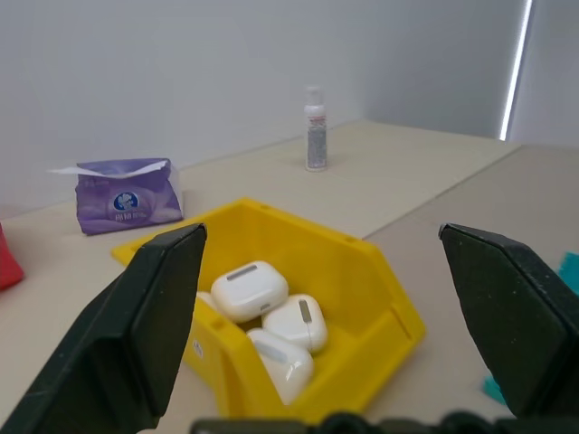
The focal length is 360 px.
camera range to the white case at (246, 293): 24.5 cm
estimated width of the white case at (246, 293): 5.0 cm
